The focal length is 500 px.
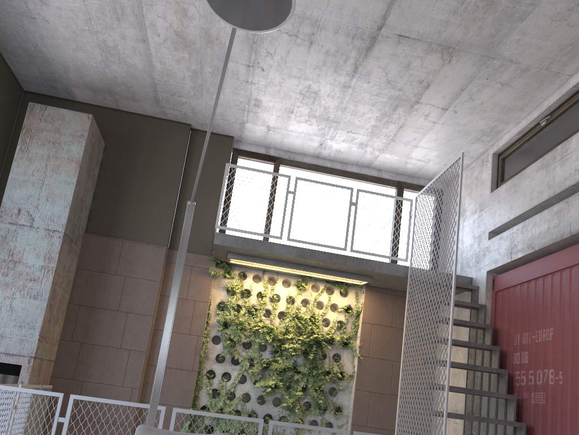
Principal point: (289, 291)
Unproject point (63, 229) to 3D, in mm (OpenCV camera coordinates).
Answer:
(-2831, -782, 6198)

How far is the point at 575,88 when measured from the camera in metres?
5.51

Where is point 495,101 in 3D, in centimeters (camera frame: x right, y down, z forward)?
(253, -235, 611)

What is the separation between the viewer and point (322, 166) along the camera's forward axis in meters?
8.10

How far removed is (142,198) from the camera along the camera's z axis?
7258 millimetres

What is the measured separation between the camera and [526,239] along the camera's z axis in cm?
588

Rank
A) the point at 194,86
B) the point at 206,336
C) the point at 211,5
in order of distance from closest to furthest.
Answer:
the point at 211,5, the point at 194,86, the point at 206,336

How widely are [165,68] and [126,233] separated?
229cm

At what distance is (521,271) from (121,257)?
5305mm

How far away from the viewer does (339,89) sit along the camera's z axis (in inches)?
248

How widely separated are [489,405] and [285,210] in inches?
142

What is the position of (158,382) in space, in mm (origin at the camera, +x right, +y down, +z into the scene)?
(-1018, 696, 3855)

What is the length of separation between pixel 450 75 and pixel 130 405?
16.6 feet

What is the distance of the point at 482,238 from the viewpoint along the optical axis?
22.7ft

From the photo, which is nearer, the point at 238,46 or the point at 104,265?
the point at 238,46

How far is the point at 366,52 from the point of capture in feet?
18.3

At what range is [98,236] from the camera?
23.1ft

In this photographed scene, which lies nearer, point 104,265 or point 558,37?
point 558,37

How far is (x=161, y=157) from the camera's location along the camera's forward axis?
742 centimetres

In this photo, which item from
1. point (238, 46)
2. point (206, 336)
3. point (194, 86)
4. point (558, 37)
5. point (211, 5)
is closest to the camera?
point (211, 5)

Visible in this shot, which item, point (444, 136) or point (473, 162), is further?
point (473, 162)

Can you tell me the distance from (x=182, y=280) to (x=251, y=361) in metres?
1.58

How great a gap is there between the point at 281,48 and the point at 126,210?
316 cm
